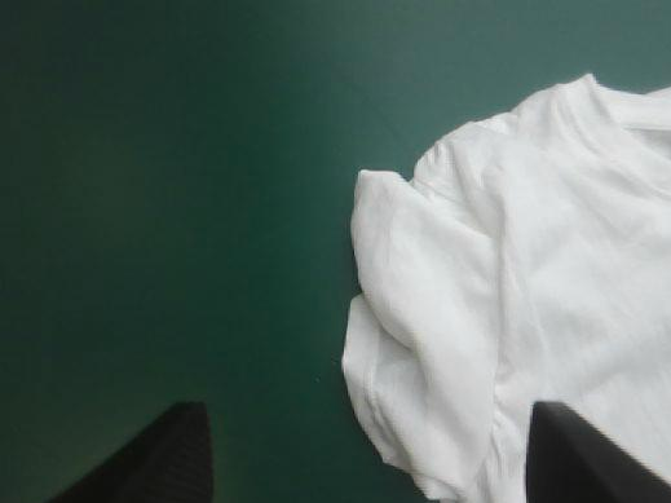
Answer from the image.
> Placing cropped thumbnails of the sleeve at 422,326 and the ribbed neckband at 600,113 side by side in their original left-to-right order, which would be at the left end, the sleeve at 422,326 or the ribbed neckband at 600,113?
the sleeve
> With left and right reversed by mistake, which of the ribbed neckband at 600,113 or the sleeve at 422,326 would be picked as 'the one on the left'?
the ribbed neckband
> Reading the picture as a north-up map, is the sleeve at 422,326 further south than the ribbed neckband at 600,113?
yes
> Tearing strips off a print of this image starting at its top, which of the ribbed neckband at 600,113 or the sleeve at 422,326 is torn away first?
the ribbed neckband
